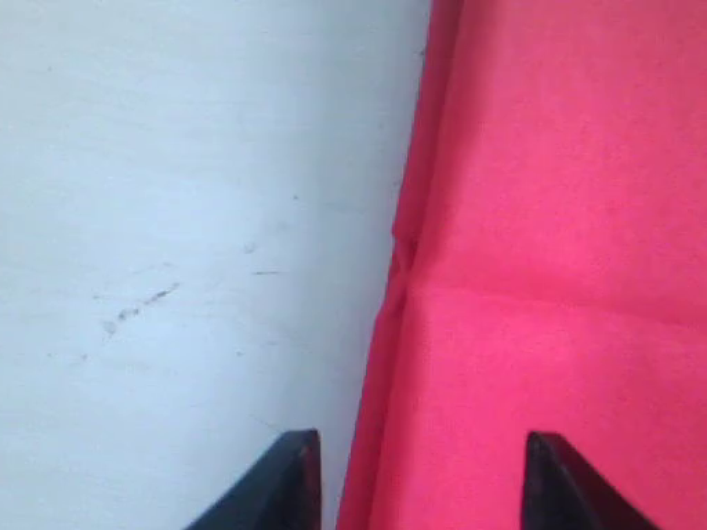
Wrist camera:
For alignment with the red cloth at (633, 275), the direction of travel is right.
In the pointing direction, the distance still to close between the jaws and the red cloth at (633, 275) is 101 mm.
